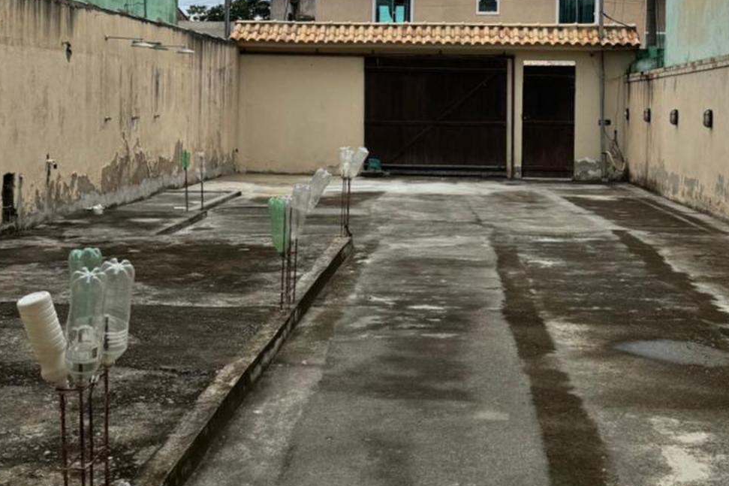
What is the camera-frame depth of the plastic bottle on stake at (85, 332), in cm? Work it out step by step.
Edge pixels: (85, 268), (83, 381)
Actual size parallel to the image plane: about 35.0 cm
Size in pixels = sqrt((85 - 83)^2 + (381 - 268)^2) = 113 px
Focal length: about 1040 px
Depth = focal length * actual size / size in pixels = 1040 * 35.0 / 113 = 322.1 cm
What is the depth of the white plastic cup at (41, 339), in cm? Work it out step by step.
Edge pixels: (30, 293), (62, 386)
Actual size parallel to the image plane: about 29.1 cm
Size in pixels = sqrt((62 - 30)^2 + (386 - 293)^2) = 98 px
Depth = focal length * actual size / size in pixels = 1040 * 29.1 / 98 = 308.8 cm
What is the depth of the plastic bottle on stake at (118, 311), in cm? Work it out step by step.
Edge pixels: (114, 259), (114, 363)
Actual size parallel to the image plane: about 33.8 cm
Size in pixels = 363 - 259 = 104 px
Depth = focal length * actual size / size in pixels = 1040 * 33.8 / 104 = 338.0 cm
